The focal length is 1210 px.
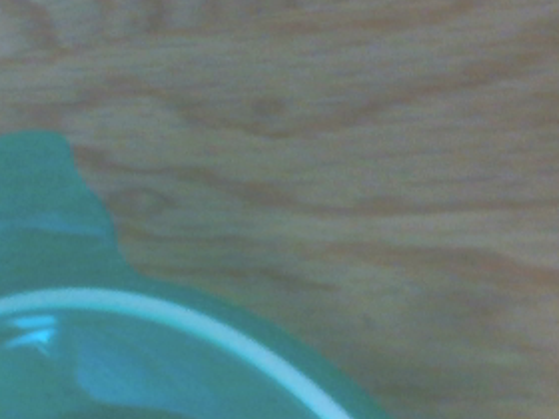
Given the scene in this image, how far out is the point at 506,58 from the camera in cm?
19.9

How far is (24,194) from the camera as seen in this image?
236 mm

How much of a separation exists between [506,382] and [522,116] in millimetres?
42

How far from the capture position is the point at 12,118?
9.82 inches

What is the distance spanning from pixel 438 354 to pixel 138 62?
83mm

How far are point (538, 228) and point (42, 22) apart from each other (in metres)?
0.112

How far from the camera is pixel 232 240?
0.220m

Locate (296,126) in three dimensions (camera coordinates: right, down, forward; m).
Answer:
(0.003, -0.015, 0.216)

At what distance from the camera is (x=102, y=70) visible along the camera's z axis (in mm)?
239

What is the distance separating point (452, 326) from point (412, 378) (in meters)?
0.011

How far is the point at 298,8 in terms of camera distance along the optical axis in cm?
21.9

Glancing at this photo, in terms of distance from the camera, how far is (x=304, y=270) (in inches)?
8.34

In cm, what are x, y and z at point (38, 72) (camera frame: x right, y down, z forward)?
(-4.9, -2.8, 24.7)

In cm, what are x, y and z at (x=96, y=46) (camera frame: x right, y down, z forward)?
(-3.6, -3.3, 24.1)

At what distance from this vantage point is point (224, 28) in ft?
0.742

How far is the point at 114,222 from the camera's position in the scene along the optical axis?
23.3 cm
